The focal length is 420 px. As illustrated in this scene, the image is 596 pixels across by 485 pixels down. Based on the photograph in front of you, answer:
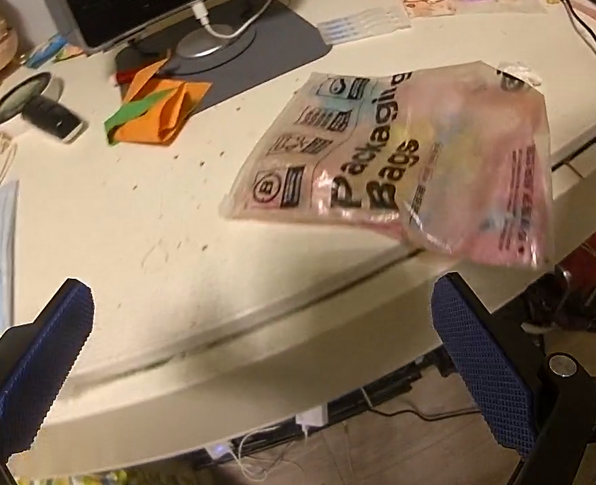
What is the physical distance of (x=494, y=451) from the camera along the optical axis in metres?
0.780

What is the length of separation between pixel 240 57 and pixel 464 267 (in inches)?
11.01

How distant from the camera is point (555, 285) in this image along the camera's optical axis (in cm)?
80.2

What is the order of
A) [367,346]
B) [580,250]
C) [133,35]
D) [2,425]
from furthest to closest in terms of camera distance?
[580,250] → [133,35] → [367,346] → [2,425]

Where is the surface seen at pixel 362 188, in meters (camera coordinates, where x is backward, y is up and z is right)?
(-0.220, 0.028, 0.034)

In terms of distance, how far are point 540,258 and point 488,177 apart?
0.055 metres

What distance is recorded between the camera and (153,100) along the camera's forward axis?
318mm

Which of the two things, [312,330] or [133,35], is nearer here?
[312,330]

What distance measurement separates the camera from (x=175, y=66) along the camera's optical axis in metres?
0.379

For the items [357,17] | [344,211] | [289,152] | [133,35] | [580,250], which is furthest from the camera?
[580,250]

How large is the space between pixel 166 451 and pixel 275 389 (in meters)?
0.151

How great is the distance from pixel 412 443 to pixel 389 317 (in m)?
0.741

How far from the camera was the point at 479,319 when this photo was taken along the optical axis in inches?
3.67

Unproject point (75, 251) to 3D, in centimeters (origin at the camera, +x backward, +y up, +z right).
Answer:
(-27.6, -1.2, -16.2)

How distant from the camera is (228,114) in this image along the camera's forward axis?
32.8cm

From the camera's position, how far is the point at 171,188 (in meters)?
0.292

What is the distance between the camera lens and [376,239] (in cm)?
24.1

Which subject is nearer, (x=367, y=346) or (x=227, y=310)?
(x=227, y=310)

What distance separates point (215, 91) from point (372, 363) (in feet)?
0.874

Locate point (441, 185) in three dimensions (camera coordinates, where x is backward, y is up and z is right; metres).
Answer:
(-0.211, 0.028, 0.077)

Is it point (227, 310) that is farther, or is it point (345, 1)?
point (345, 1)

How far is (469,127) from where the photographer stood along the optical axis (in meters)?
0.222

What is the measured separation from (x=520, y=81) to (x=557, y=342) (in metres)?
0.911
